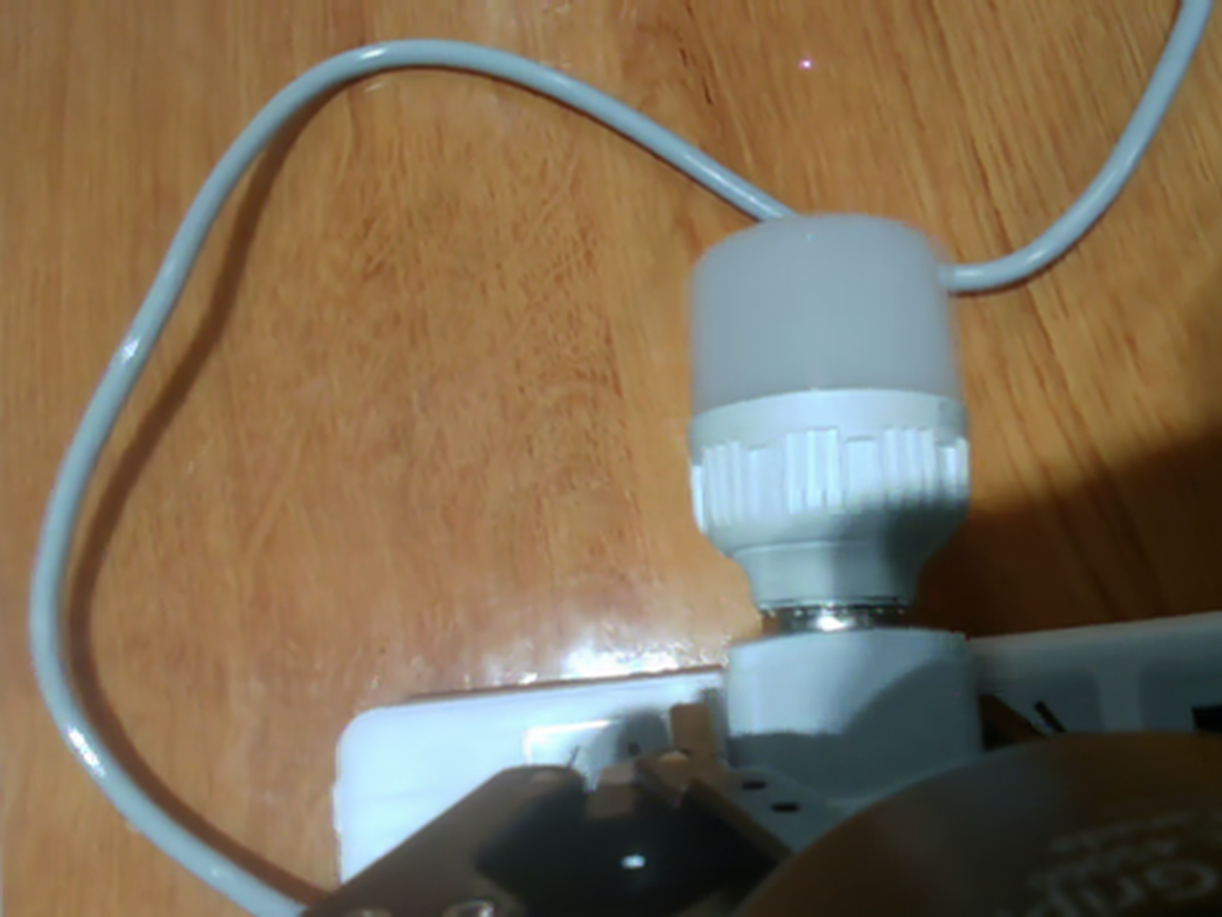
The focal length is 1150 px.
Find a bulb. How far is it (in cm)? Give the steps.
Position in the image: (831, 421)
Opposite edges: (828, 217), (828, 625)
Size in the image = 625 - 217 = 408 px
True size ~ 6.9 cm
Depth = focal length * true size / size in the image = 1150 * 6.9 / 408 = 19.4 cm
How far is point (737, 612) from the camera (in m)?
0.28
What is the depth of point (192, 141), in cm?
30.9
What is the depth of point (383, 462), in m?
0.29
